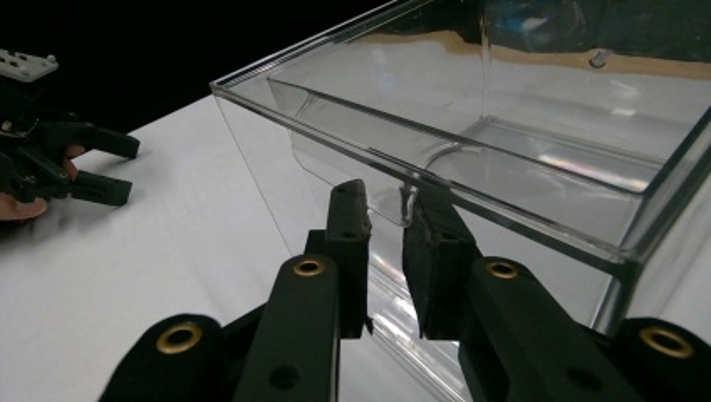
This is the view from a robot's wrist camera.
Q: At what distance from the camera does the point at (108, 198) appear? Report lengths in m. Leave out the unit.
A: 0.308
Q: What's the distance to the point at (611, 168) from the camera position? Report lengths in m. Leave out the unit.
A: 0.225
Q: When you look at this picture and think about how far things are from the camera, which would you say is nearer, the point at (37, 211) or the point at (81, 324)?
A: point at (81, 324)
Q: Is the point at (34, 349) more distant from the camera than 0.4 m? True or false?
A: false
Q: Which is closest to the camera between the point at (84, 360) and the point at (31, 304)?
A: point at (84, 360)
